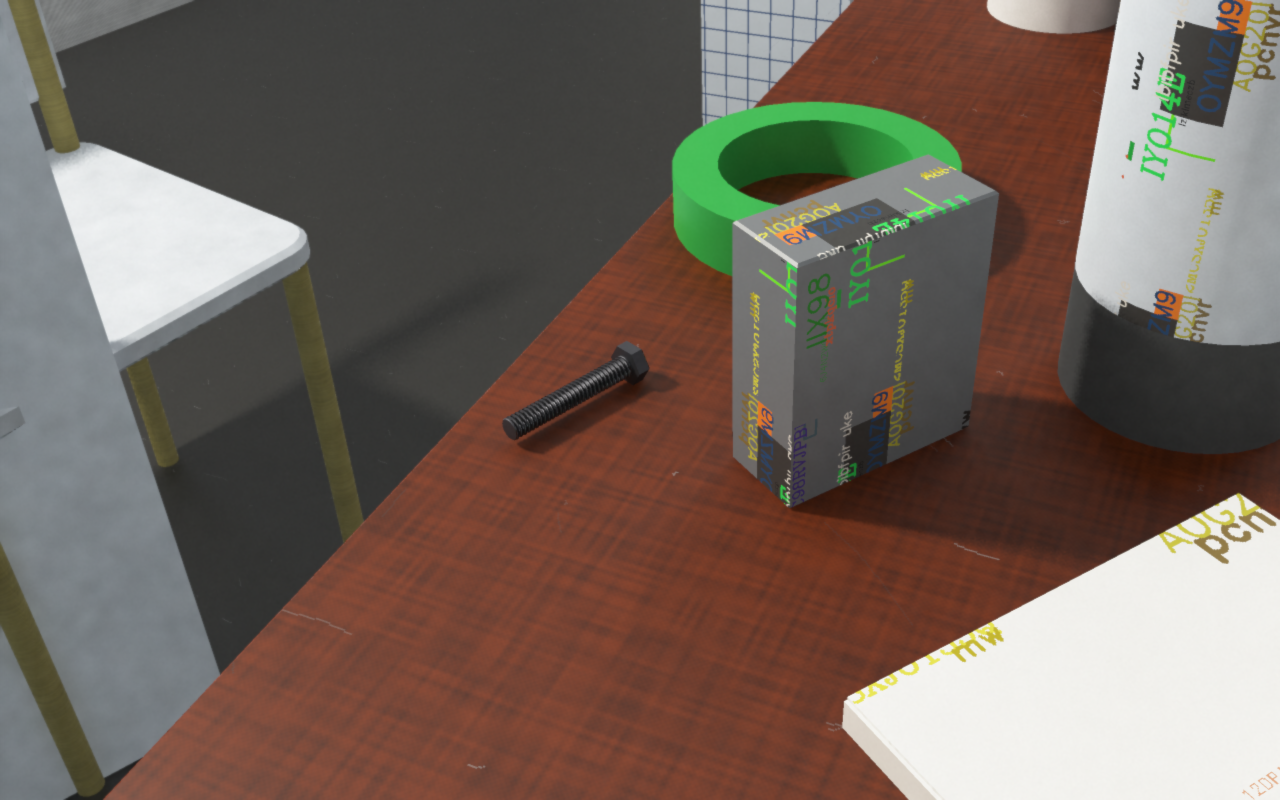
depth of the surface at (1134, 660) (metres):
0.330
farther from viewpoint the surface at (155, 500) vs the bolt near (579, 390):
surface at (155, 500)
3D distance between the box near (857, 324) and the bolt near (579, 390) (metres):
0.103
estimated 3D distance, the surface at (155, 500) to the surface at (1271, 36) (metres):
1.134
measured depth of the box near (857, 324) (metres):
0.370
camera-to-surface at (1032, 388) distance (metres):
0.439
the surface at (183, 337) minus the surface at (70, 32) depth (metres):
-0.982
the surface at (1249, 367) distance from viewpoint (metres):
0.389
